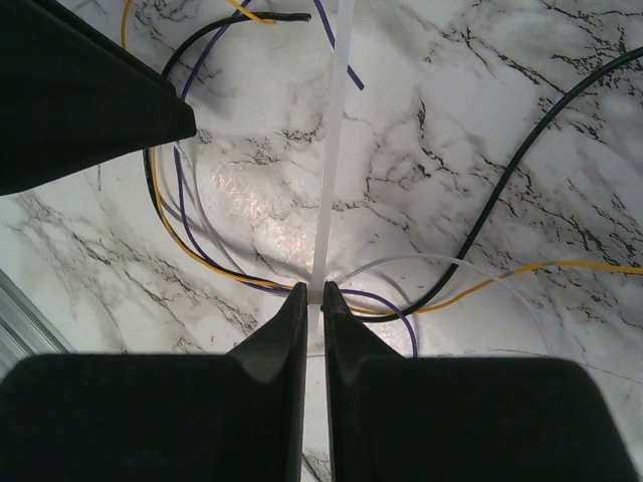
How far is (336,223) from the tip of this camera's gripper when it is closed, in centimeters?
3.8

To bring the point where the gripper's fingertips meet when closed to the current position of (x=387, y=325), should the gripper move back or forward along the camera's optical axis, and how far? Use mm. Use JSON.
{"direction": "forward", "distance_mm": 29}

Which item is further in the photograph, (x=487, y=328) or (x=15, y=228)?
(x=15, y=228)

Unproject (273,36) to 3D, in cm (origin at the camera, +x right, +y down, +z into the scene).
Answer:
(-2.1, -8.5, 16.1)

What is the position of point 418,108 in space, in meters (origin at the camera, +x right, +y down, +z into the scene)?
(0.036, -0.051, 0.150)

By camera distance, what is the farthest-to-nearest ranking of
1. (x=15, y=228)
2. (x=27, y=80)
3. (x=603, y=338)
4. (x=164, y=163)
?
(x=15, y=228) > (x=164, y=163) > (x=603, y=338) > (x=27, y=80)

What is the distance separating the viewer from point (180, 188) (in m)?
0.20

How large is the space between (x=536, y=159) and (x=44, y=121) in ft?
0.55

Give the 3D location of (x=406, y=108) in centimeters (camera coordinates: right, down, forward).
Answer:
(3.2, -5.2, 15.2)

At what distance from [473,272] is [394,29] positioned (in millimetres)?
99

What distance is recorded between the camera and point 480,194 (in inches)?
5.95

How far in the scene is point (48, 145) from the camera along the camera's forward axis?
13.1 centimetres

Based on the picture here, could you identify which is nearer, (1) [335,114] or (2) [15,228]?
(1) [335,114]

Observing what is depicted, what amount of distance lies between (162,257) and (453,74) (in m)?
0.17

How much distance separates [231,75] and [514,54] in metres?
0.11

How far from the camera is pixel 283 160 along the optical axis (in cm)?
17.4

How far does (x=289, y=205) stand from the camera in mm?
178

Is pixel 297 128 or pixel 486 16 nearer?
pixel 486 16

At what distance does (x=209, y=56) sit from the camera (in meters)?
0.17

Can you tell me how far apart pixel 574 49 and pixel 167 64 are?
6.44 inches

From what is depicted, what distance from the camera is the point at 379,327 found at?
18.0 cm

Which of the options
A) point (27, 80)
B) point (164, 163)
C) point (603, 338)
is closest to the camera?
point (27, 80)

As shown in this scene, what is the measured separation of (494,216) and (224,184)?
12.0 cm

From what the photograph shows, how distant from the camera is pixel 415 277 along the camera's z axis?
0.17 m

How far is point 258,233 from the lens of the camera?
0.19 metres

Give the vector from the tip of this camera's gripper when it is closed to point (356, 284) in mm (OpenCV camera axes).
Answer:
(20, 1, 29)

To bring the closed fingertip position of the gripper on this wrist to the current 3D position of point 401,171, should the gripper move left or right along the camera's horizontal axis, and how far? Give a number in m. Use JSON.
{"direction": "right", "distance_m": 0.037}
